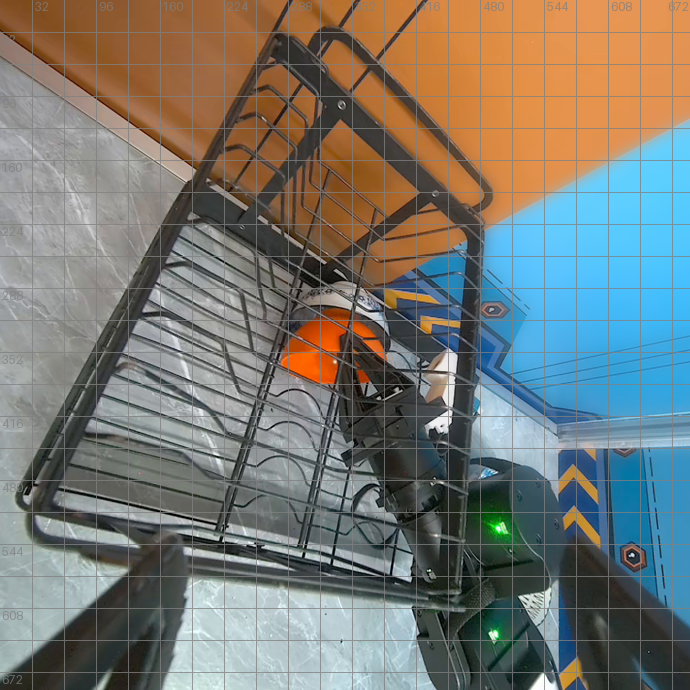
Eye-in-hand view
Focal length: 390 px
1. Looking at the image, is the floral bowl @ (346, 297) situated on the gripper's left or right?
Left
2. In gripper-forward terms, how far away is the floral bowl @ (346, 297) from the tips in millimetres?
About 316 mm
